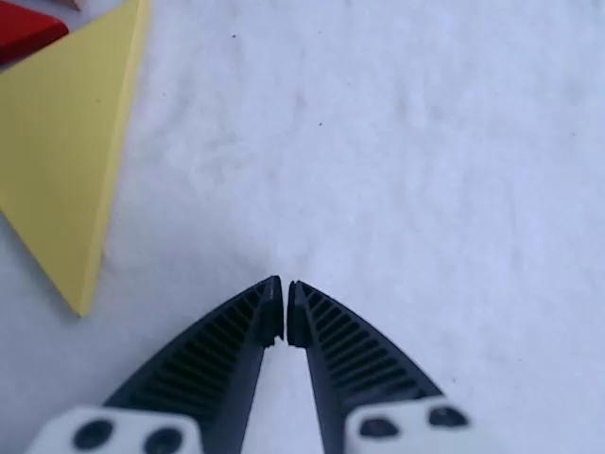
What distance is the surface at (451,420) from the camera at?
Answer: About 7.4 cm
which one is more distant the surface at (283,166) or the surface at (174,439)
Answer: The surface at (283,166)
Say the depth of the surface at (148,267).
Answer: About 13.1 cm
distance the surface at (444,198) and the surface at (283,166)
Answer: About 5.8 cm
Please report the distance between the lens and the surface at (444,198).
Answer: About 15.1 cm
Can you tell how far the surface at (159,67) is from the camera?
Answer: About 13.7 cm
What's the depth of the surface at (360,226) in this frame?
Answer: About 14.5 cm
